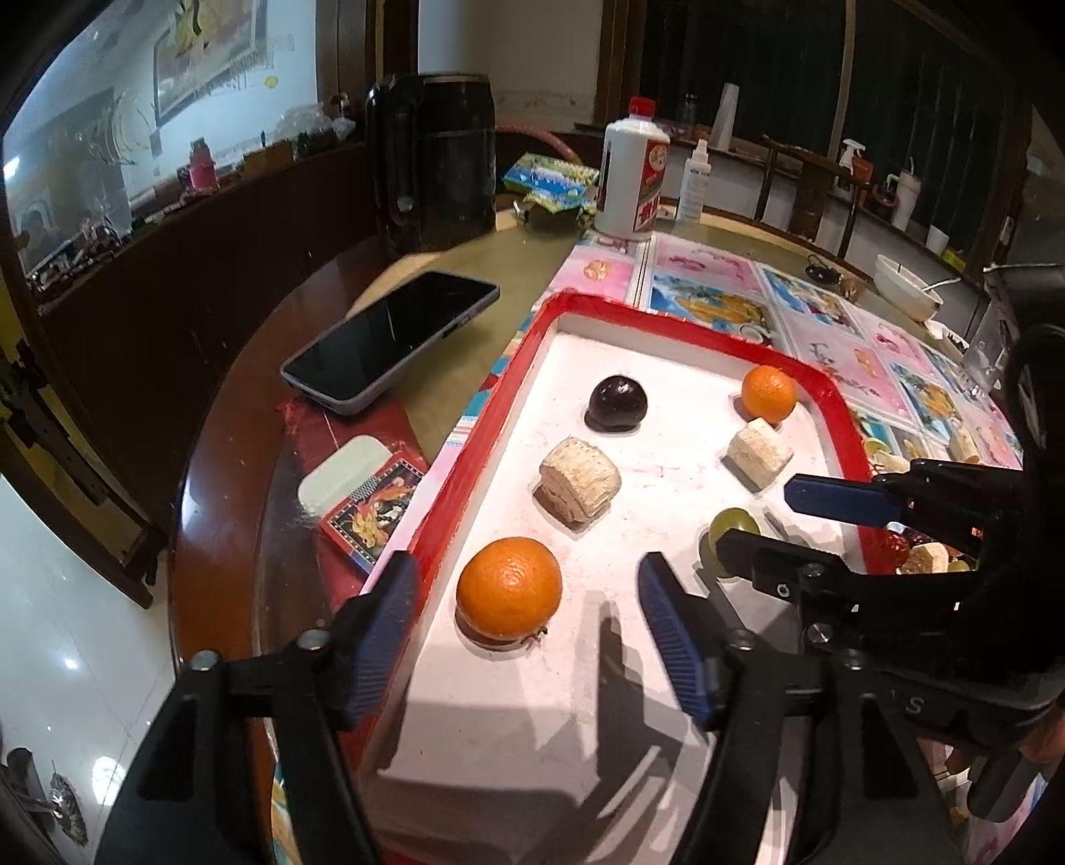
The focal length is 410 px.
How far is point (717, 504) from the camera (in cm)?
18.2
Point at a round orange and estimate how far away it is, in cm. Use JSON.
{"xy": [508, 593], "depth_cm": 11.7}
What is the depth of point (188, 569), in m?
0.17
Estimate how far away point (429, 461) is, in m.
0.20
